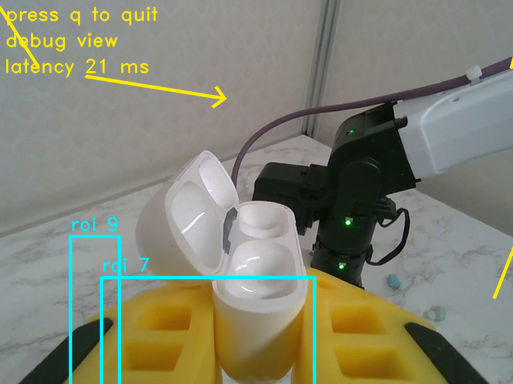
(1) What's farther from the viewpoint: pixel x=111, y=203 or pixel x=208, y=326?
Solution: Pixel x=111, y=203.
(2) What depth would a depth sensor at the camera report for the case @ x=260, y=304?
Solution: 6.3 centimeters.
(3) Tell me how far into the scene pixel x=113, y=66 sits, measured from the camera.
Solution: 52.8 centimeters.
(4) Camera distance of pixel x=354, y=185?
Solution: 25.7 centimeters.
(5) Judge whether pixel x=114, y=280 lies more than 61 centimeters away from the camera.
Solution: No.
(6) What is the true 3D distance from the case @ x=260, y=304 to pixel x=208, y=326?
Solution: 1.1 centimeters.
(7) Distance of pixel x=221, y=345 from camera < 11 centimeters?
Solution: Yes.
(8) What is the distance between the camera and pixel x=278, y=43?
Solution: 74.4 centimeters.
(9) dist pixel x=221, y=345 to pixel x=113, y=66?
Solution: 57.1 centimeters.
